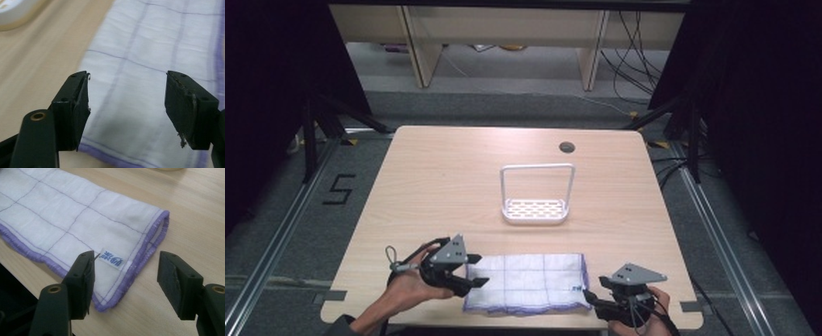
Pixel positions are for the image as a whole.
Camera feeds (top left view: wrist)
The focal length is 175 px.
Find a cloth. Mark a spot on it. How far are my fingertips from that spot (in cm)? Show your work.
Where the fingertips would meet: pixel (129, 81), depth ≈ 11.2 cm
Cloth: pixel (152, 55), depth ≈ 18.0 cm
Ahead = object depth - fingertip depth = 18.0 - 11.2 = 6.8 cm
Right of the fingertips ≈ 3.0 cm
Down from the fingertips ≈ -2.2 cm
Distance = √(ahead² + right² + down²) = √(6.8² + 3.0² + (-2.2)²) = 7.8 cm
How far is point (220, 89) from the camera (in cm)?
16.2
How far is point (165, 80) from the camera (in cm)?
16.6
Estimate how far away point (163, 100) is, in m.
0.156
